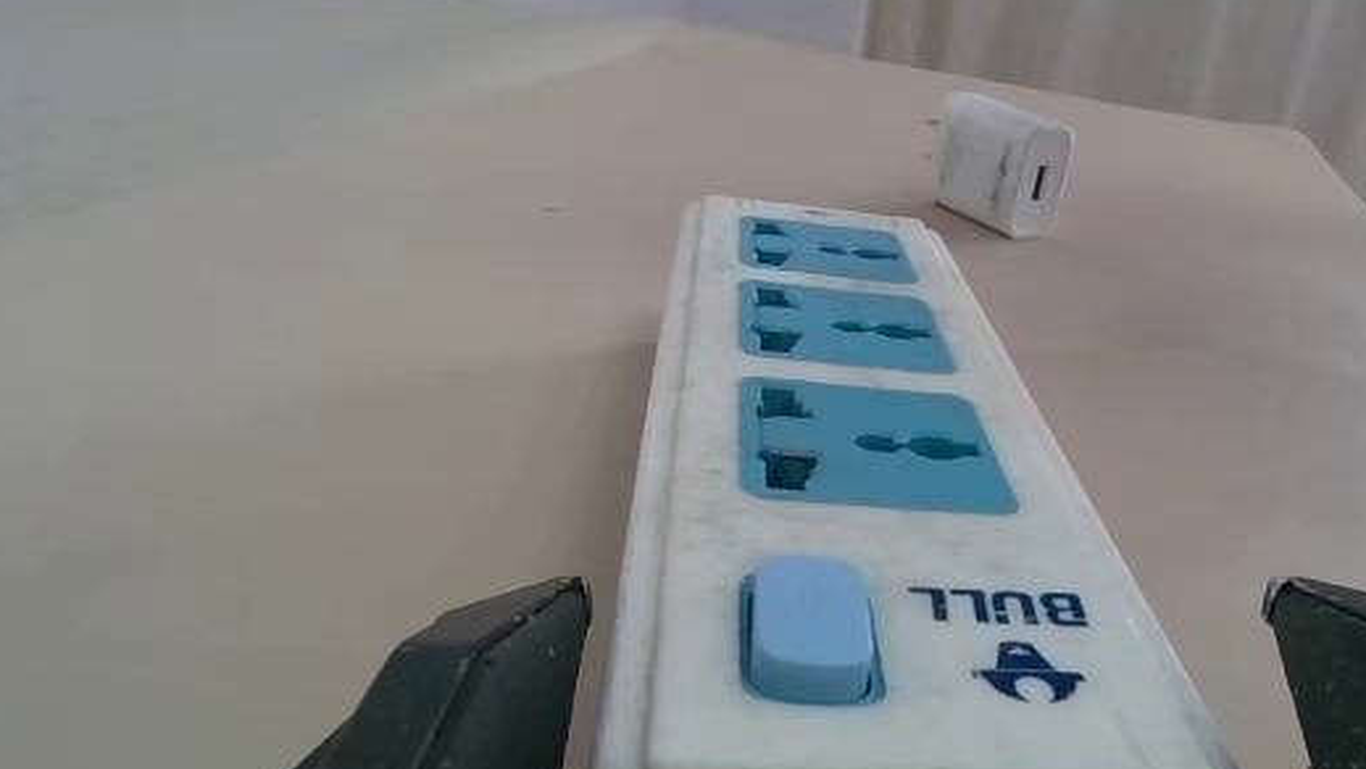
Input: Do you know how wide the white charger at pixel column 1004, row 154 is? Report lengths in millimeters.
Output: 43
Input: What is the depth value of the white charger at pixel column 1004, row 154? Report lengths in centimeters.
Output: 31.8
